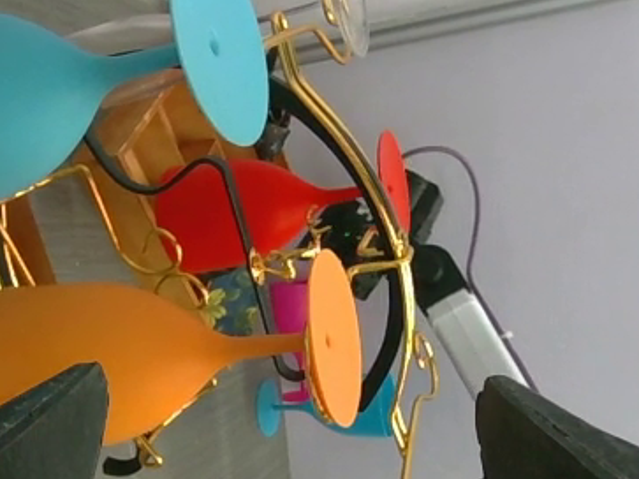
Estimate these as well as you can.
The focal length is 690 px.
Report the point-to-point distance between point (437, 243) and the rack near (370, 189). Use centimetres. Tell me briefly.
Straight line: 61.3 cm.
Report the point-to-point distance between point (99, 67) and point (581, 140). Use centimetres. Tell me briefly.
Straight line: 76.9 cm.
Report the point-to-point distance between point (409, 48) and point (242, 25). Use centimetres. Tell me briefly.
Straight line: 73.7 cm.
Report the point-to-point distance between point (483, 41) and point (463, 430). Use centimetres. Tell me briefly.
Straight line: 52.9 cm.
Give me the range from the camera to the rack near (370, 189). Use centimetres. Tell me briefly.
Its depth is about 36.4 cm.
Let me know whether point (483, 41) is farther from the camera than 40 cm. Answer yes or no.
Yes
